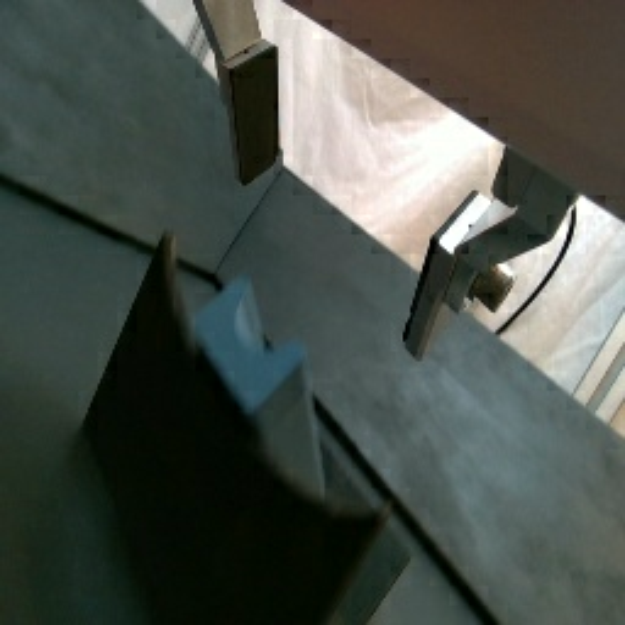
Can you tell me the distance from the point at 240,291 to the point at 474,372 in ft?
1.041

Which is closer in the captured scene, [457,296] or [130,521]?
[457,296]

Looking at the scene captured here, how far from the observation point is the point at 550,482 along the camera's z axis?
1.052ft

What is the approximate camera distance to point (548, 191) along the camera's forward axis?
0.089 m

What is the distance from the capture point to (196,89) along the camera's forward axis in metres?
0.464

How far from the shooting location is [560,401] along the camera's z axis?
0.369m

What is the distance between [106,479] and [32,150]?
0.252 meters

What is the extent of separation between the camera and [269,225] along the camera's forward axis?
51.7 centimetres

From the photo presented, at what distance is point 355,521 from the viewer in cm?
9.9

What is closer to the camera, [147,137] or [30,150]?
[30,150]

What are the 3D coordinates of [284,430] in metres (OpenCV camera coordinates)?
(-0.007, 0.030, 0.132)

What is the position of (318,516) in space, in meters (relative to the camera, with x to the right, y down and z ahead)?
(0.004, 0.041, 0.104)

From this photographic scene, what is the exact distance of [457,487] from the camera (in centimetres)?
31.8

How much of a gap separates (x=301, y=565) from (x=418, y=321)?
0.224ft

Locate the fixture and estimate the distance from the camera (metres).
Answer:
(181,479), 0.133 metres

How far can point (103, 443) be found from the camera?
6.26 inches

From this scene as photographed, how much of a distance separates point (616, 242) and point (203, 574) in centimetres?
53.7
